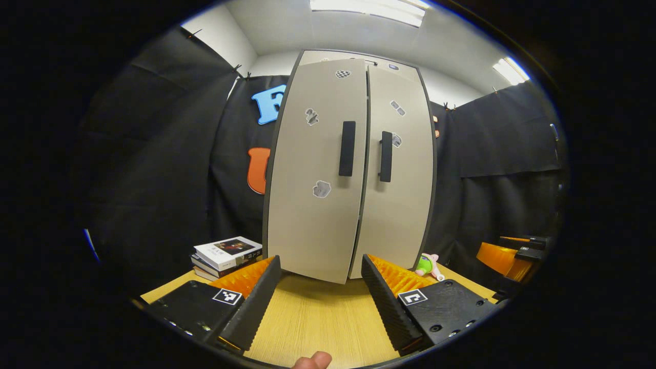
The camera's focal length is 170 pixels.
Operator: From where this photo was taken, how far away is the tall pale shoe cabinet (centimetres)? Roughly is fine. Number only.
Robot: 37
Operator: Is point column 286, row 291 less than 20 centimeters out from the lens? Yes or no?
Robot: No.
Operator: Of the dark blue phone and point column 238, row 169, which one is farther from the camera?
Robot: Not in frame.
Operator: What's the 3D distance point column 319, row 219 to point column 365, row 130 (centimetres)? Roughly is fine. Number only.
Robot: 27
